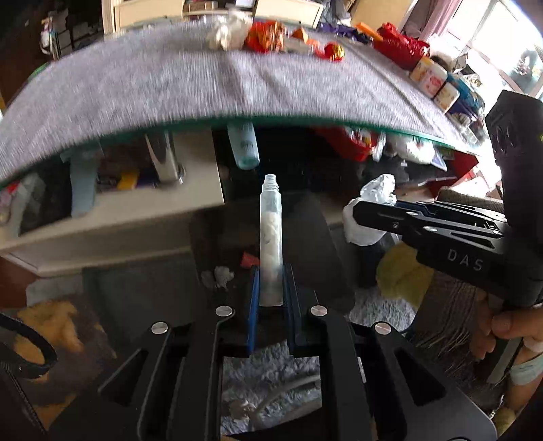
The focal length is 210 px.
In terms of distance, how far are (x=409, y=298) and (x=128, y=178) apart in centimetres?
56.7

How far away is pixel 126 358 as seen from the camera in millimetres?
42

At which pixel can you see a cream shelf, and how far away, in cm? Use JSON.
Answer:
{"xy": [136, 204], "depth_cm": 25.2}

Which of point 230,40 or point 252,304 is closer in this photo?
point 252,304

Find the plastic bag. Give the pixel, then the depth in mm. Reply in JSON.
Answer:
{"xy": [377, 190], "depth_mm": 143}

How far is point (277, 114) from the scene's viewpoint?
5.94 inches

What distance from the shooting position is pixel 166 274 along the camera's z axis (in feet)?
1.363

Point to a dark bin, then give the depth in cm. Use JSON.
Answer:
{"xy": [305, 244], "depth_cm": 27.8}

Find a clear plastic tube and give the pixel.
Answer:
(270,234)

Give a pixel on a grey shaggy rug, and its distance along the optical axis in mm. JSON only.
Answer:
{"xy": [268, 380], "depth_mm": 364}

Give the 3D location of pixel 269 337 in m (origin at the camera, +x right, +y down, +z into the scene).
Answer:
(-0.003, 0.140, 0.218)

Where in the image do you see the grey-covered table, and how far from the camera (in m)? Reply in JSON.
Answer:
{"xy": [170, 88], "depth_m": 0.142}

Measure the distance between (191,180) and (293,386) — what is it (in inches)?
16.67

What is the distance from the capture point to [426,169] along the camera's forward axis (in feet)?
1.651

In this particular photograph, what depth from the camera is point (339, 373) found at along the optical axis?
0.043 metres

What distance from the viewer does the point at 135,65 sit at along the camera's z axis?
0.514 ft

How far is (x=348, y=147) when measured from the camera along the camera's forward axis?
0.382m

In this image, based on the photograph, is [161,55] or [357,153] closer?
[161,55]

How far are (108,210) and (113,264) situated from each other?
21.1cm

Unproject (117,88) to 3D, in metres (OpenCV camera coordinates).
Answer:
(-0.154, -0.129, 0.133)

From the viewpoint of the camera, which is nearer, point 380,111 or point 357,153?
point 380,111

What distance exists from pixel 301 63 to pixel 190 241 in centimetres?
27.2

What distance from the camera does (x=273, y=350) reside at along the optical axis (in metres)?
0.400
